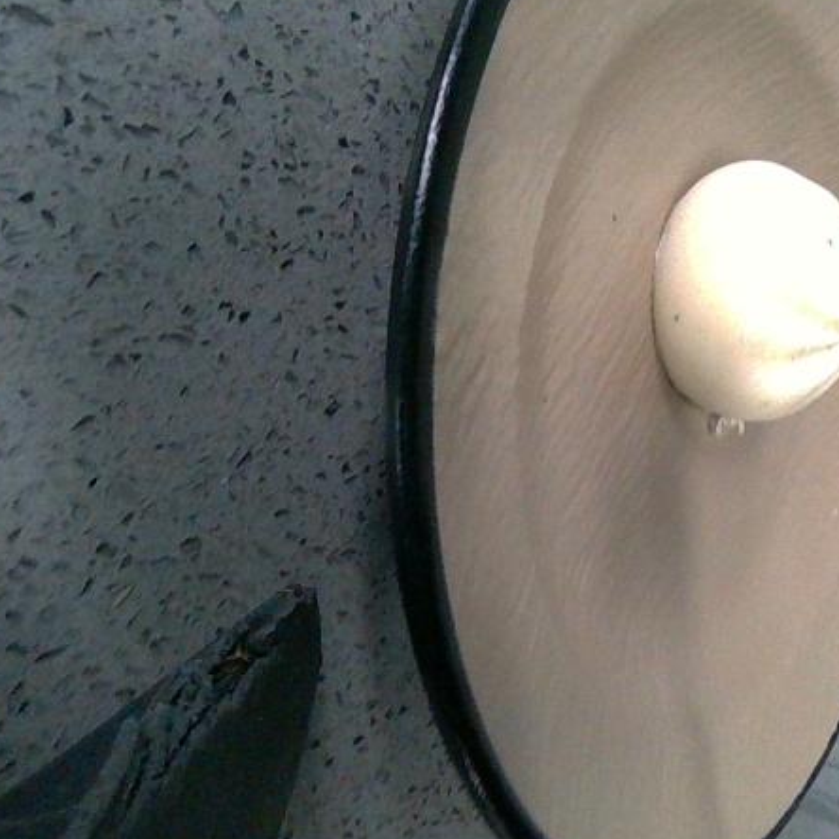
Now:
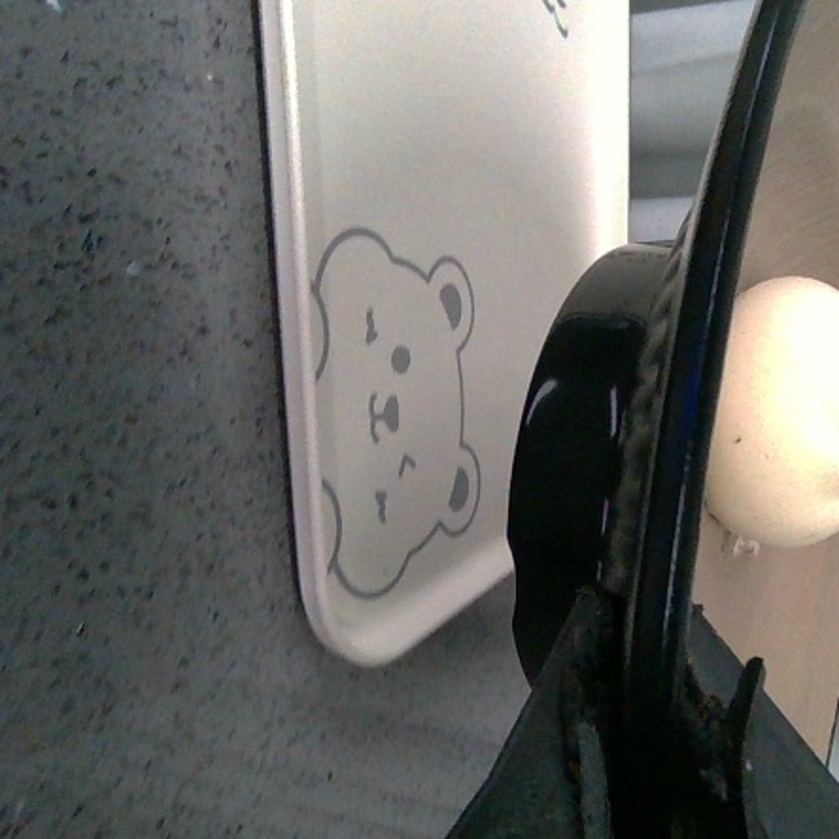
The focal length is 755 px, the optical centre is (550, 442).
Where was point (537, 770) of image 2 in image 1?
on the gripper
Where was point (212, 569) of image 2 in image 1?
hidden
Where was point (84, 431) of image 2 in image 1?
hidden
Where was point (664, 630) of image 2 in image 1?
on the gripper
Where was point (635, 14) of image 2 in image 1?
out of view
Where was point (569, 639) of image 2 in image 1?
on the gripper
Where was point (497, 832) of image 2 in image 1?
on the gripper
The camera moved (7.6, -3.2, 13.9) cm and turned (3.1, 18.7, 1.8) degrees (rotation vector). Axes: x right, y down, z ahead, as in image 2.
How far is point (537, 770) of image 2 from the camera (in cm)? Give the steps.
Match in image 1: it moves with the camera, so can't triangulate
Depth ≈ 6.6 cm
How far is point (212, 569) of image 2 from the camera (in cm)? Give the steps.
Match in image 1: hidden, so can't triangulate
Depth ≈ 17.2 cm
